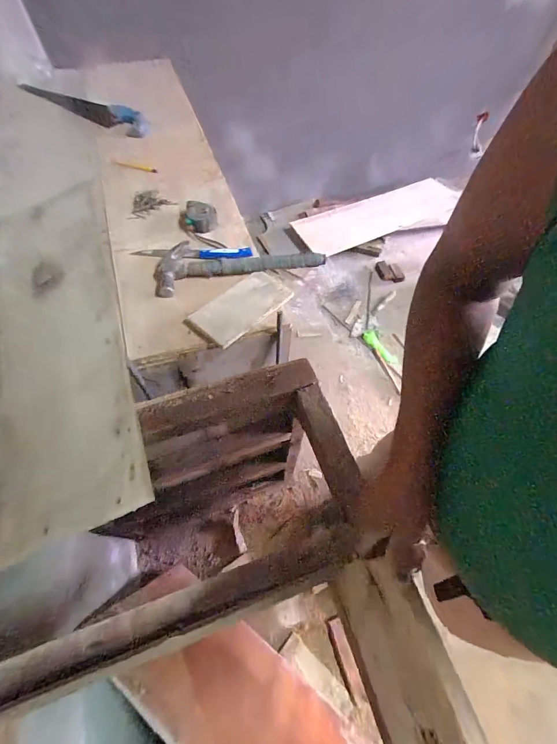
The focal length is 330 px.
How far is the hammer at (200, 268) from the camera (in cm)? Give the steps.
Edges: (154, 291), (325, 256)
Actual span across the view ≈ 35.9 cm
Span in the image = √((325 - 154)² + (291 - 256)²) = 175 px
Depth = focal length × actual span / span in the image = 330 × 35.9 / 175 = 67.7 cm
